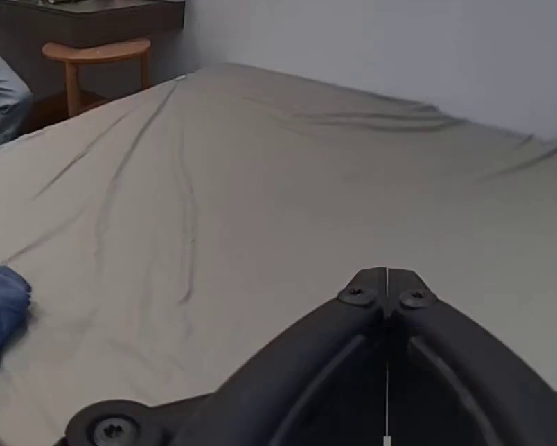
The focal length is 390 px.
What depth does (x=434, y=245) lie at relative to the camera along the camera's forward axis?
74.3 centimetres

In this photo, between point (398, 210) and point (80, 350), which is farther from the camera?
point (398, 210)

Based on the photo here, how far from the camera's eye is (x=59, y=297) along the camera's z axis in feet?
1.90

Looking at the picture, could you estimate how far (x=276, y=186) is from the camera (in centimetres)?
89.3

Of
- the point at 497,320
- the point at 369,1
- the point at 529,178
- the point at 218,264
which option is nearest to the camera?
the point at 497,320

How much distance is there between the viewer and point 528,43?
3.484ft

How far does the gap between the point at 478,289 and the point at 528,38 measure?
39.11 inches

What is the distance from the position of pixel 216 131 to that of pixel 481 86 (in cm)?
94.8

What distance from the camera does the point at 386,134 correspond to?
115.8 centimetres

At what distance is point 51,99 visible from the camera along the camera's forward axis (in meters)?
2.16

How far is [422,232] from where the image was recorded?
777 millimetres

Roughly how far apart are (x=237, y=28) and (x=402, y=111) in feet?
2.66

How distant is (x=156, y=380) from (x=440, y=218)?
636mm

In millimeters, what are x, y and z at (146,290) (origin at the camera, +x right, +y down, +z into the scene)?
(-210, 114, 620)

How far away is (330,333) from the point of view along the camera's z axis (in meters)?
0.09

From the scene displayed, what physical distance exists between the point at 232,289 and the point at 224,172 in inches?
14.32

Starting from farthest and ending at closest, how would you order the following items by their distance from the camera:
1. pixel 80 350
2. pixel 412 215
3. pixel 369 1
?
pixel 369 1 > pixel 412 215 > pixel 80 350

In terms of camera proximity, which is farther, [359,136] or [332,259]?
[359,136]

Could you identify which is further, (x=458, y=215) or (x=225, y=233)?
(x=458, y=215)

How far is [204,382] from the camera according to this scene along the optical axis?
19.85 inches

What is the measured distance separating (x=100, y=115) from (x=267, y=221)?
0.68 m

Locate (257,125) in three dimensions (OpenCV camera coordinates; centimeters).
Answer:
(-6.6, -27.9, 113.6)

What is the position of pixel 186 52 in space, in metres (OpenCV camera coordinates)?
(-0.474, -0.777, 1.767)
